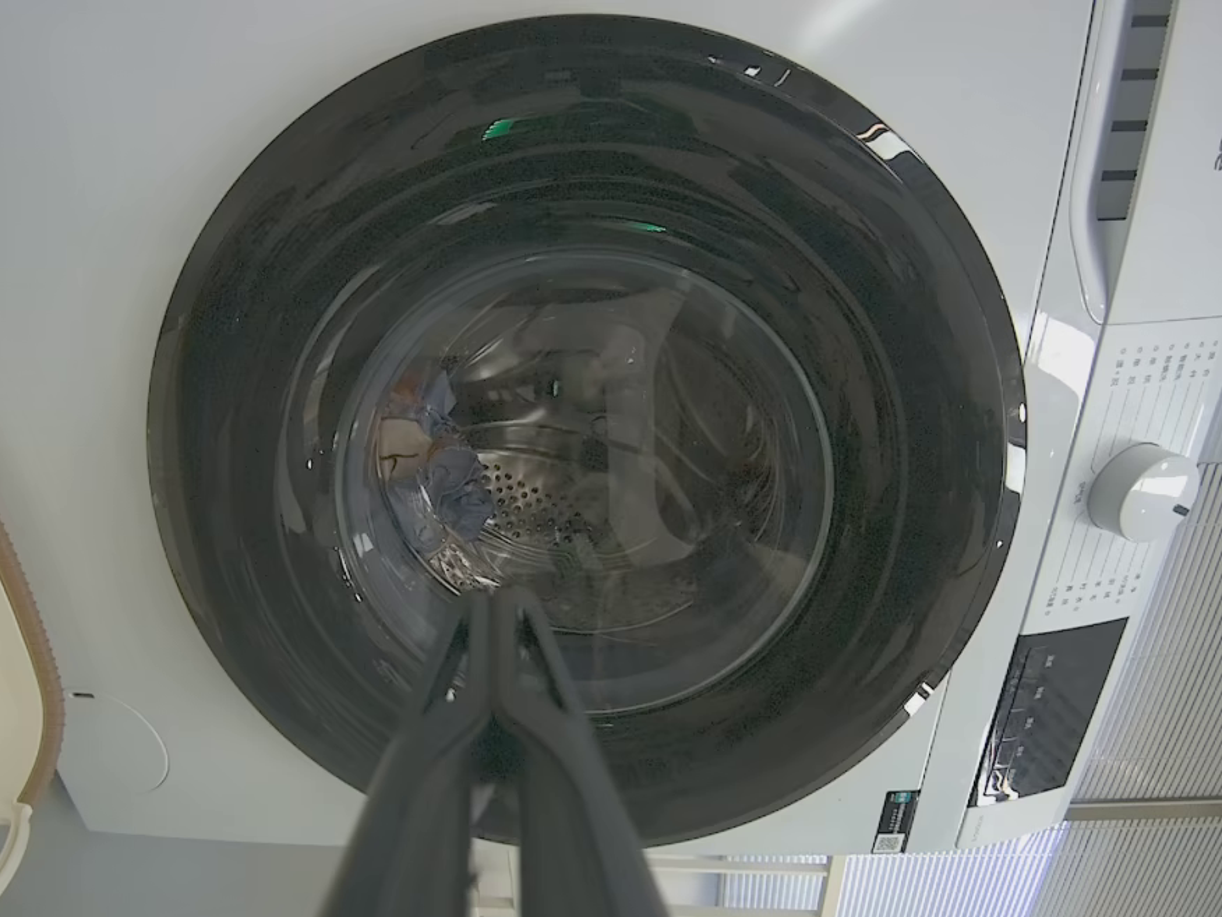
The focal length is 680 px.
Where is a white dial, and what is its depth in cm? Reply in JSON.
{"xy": [1141, 490], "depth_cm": 33.9}
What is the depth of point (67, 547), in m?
0.439
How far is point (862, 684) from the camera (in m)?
0.372
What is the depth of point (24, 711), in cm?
39.0
